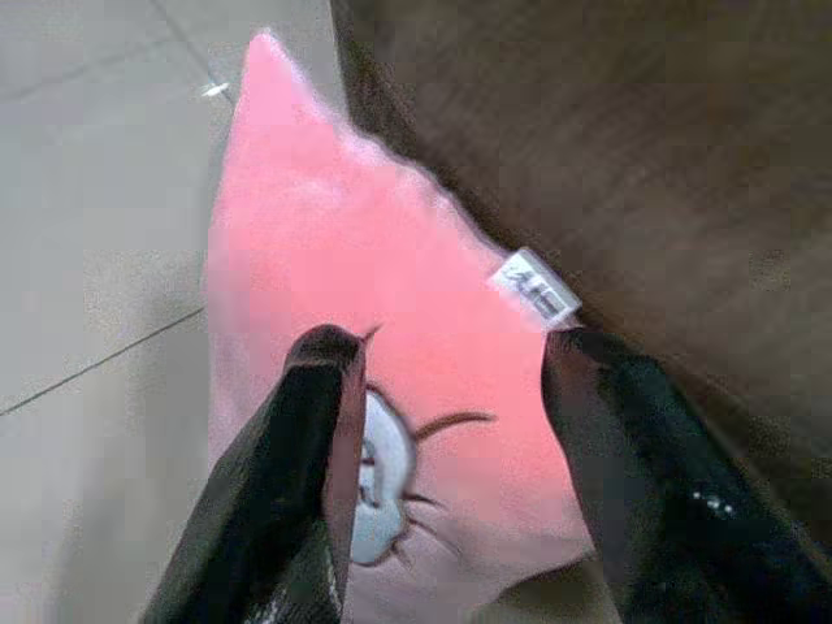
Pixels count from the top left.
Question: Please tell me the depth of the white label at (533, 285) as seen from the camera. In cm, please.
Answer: 20 cm, roughly.

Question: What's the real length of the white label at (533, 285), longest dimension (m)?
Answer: It's 0.03 m long.

